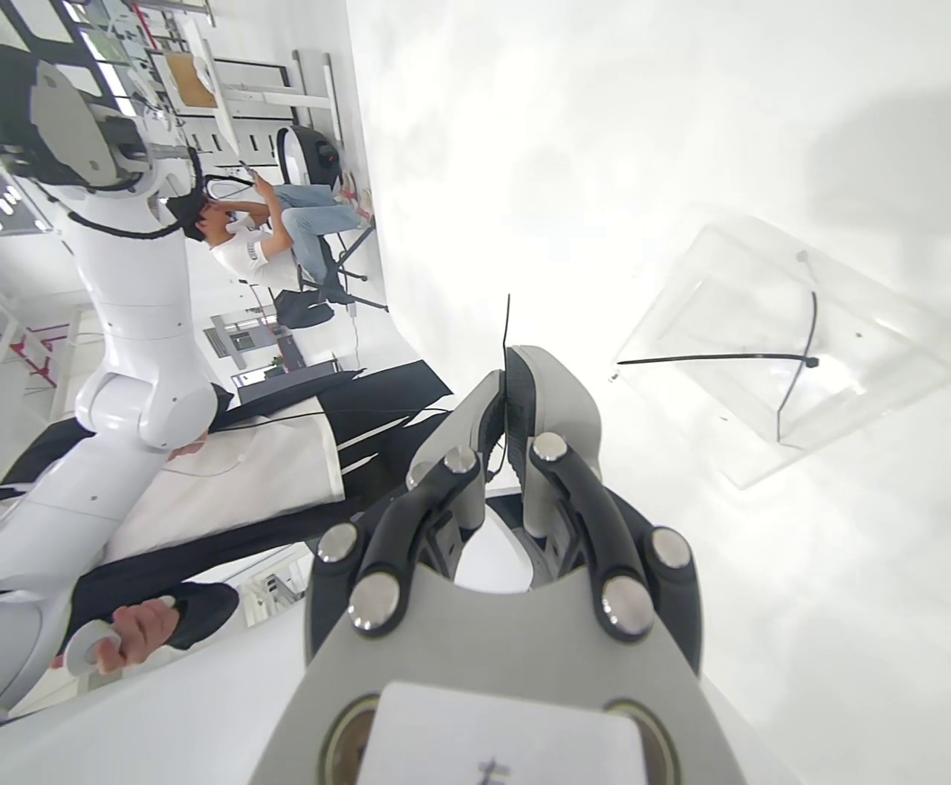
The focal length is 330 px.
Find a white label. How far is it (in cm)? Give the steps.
Pixel: (431, 734)
Edge pixels: (371, 733), (638, 733)
Apparent size = 638 - 371 = 267 px
True size ~ 3.7 cm
Depth = focal length * true size / apparent size = 330 * 3.7 / 267 = 4.6 cm
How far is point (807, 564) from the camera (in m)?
0.18
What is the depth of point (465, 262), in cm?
36.3
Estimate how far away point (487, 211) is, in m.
0.31
